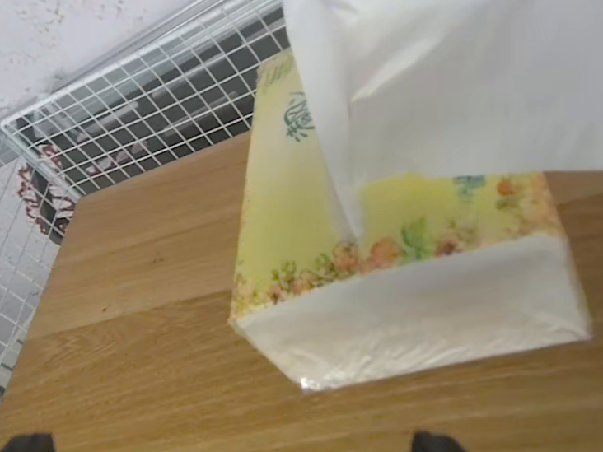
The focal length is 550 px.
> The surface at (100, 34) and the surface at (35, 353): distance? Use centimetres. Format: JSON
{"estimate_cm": 27.0}
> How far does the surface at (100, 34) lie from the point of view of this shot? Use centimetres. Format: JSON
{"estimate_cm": 44.5}
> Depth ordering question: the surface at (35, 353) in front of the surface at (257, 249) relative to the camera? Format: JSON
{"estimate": false}
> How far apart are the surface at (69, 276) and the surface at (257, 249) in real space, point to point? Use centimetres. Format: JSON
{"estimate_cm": 18.3}
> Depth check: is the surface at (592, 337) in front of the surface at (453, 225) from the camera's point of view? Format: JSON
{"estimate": false}
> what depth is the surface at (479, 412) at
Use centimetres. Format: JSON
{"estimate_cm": 17.5}
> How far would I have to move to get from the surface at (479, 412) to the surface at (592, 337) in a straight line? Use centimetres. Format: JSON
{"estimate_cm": 3.7}
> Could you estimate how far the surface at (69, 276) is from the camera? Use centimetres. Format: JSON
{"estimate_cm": 31.2}
